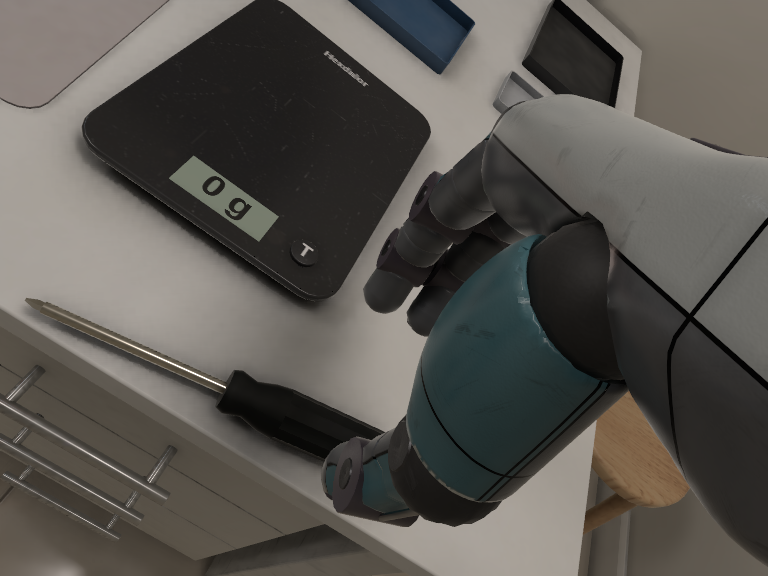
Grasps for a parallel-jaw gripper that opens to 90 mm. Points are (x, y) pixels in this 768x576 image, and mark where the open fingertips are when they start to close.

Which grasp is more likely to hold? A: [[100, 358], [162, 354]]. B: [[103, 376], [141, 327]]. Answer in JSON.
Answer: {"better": "B", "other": "finger_hits_object"}

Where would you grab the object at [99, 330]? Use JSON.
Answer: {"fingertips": [[113, 379], [143, 330]]}

